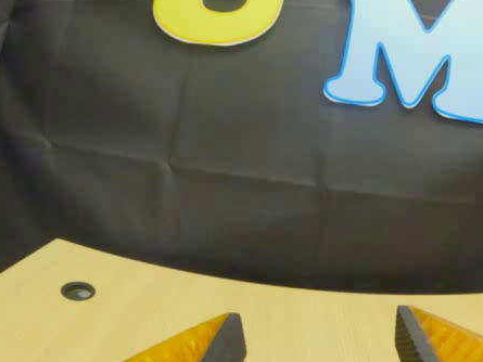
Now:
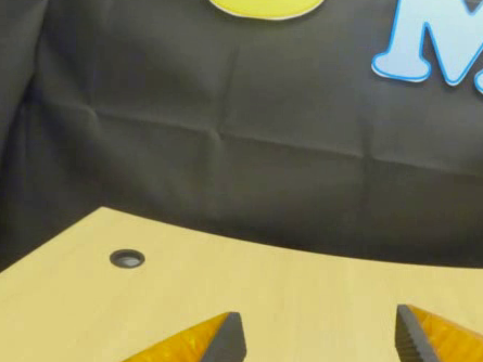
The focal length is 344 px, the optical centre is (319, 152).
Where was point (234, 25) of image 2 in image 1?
[185, 51]
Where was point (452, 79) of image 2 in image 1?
[408, 101]
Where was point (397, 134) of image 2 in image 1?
[352, 160]
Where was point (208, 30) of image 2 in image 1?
[160, 57]
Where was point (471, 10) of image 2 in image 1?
[427, 27]
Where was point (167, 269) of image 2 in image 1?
[118, 301]
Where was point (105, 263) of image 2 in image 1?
[58, 295]
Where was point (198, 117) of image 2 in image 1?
[149, 147]
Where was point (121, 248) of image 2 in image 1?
[73, 280]
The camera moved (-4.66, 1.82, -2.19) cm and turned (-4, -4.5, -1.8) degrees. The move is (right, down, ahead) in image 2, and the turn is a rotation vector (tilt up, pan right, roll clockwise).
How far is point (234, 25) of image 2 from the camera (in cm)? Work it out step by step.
Match in image 1: (185, 51)
Lens distortion: too large to triangulate
Estimated depth ≈ 75.0 cm
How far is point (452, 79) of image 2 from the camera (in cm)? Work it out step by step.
Match in image 1: (408, 101)
Lens distortion: too large to triangulate
Estimated depth ≈ 75.6 cm
